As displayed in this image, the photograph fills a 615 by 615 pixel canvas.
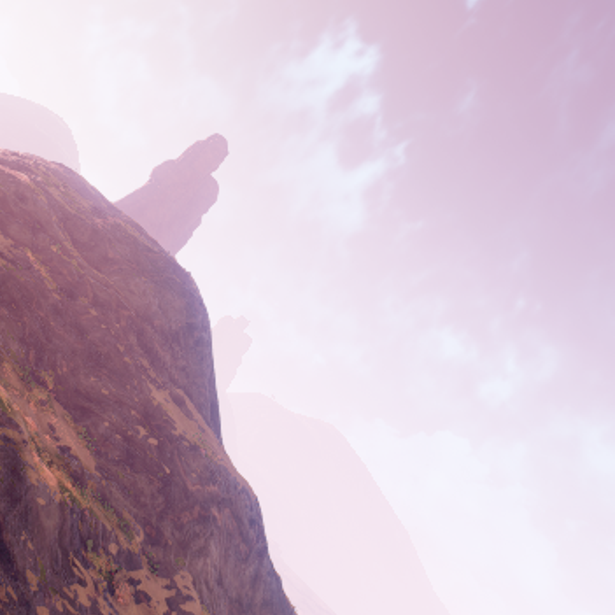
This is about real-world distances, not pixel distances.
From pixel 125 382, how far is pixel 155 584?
42.4ft

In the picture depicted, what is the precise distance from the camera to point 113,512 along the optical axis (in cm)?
2763

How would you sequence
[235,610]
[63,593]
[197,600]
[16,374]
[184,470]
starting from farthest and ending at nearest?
[235,610] → [184,470] → [197,600] → [16,374] → [63,593]

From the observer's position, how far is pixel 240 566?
3960 centimetres

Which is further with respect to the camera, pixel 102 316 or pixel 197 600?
pixel 102 316

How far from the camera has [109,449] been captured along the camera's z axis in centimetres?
3051

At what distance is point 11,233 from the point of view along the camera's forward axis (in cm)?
3531

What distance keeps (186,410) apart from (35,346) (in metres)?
15.9

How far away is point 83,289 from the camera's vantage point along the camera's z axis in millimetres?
38793

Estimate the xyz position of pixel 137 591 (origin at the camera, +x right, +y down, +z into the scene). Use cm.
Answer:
(-765, 1215, 2542)

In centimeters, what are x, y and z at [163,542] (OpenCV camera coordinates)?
(-773, 1193, 3012)

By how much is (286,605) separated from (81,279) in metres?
27.7

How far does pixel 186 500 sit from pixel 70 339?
38.6ft

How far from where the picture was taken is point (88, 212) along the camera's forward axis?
5136cm

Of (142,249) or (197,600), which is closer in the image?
(197,600)

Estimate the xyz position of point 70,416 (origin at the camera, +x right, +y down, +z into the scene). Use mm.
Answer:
(-13014, 5871, 29794)

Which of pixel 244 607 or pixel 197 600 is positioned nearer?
pixel 197 600

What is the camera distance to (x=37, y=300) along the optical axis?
106 ft

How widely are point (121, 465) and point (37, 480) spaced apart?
9.91 meters

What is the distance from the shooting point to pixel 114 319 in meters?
40.6

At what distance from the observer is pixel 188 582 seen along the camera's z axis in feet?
97.7

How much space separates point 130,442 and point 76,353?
644cm

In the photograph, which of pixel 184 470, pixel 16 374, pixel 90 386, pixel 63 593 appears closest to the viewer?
pixel 63 593
